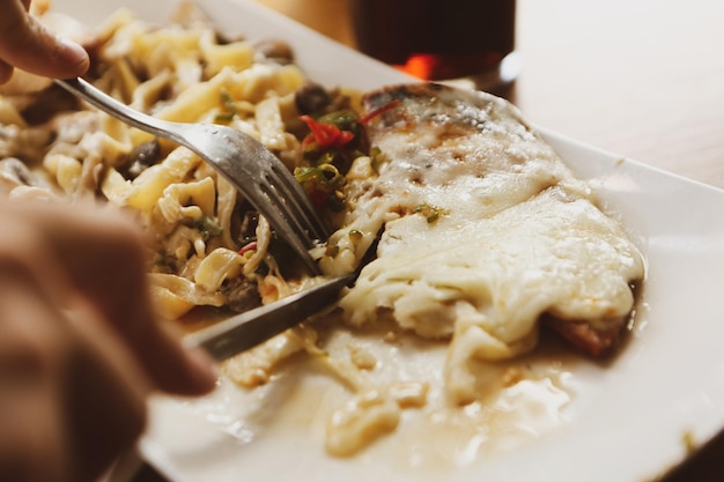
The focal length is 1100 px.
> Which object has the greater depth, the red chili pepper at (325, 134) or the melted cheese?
the red chili pepper
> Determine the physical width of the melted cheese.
9.8 cm
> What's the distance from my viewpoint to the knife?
37.0 cm
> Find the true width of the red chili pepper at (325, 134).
1.2 cm
